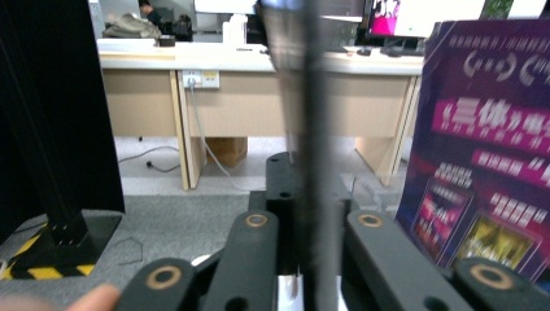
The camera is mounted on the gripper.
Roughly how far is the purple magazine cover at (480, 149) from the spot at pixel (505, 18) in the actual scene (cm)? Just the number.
8.3
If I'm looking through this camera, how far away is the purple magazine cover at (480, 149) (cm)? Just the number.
19.4
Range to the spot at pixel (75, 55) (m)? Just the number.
0.905
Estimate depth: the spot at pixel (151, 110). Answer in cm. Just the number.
138.2
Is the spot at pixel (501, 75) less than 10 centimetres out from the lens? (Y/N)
N
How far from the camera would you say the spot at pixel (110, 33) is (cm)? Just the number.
142.0
